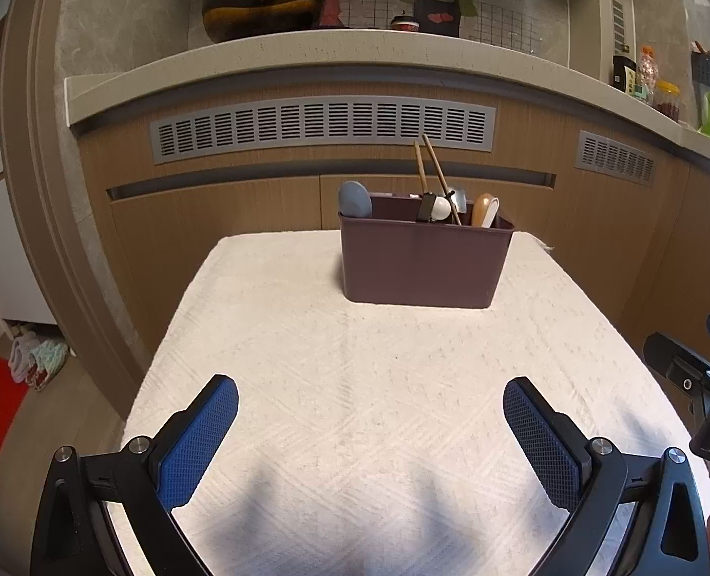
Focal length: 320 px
<question>How far would I have to move to get from pixel (134, 420) to the utensil box at (422, 263) in a straight line?</question>
<answer>33.1 centimeters</answer>
<question>How far would I have to move to get from pixel (170, 354) to pixel (299, 541) in a straight line?</question>
<answer>22.9 centimeters</answer>
<question>How far would I have to move to get from pixel (617, 143) to pixel (436, 187) in a straight line?</question>
<answer>43.5 centimeters</answer>
<question>How far would I have to move to get from pixel (375, 308) to pixel (411, 102) in a straight line?</question>
<answer>32.7 centimeters</answer>
<question>I'm trying to figure out if pixel (411, 102) or the utensil box at (422, 263) is closer to the camera. Which?</question>
<answer>the utensil box at (422, 263)</answer>
<question>If I'm looking through this camera, how far away is pixel (617, 143)?</question>
<answer>43.7 centimeters</answer>
<question>Distance of pixel (170, 354) from the lens?</question>
<answer>29.0 centimeters</answer>
<question>Depth estimate for pixel (134, 420), please.</question>
<answer>21.8 centimeters</answer>
